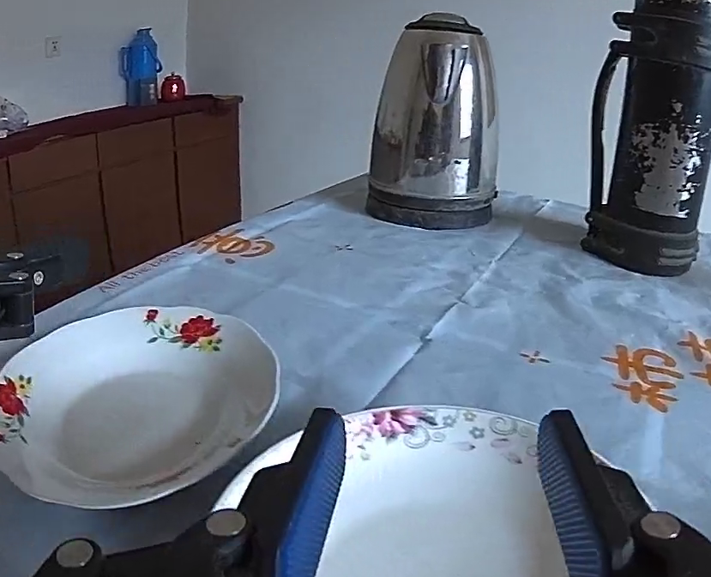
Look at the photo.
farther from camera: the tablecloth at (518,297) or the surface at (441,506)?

the tablecloth at (518,297)

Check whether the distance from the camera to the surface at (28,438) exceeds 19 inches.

no

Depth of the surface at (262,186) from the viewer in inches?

100.5 inches

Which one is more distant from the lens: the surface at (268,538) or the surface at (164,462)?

the surface at (164,462)

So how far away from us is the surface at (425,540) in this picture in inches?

8.2 inches

